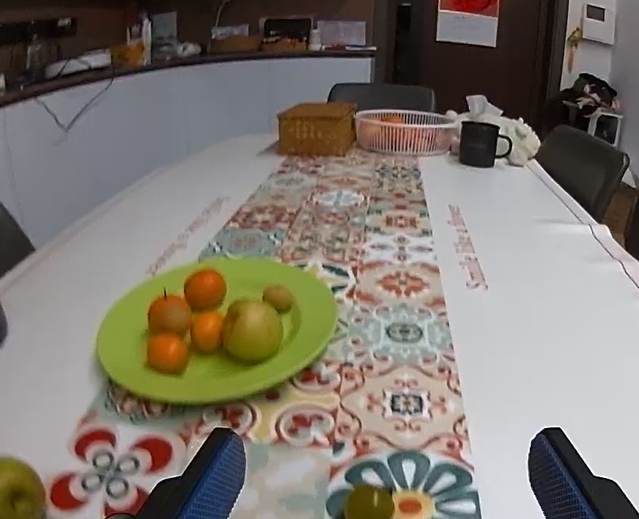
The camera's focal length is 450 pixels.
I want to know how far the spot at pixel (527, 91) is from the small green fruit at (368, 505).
256 centimeters
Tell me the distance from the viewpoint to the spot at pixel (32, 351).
38 centimeters
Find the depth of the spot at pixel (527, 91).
224 centimeters
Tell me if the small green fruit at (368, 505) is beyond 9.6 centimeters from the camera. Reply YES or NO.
YES
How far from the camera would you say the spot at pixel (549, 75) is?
204 centimeters
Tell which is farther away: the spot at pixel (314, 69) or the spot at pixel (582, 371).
The spot at pixel (314, 69)
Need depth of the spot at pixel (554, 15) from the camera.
190 centimeters
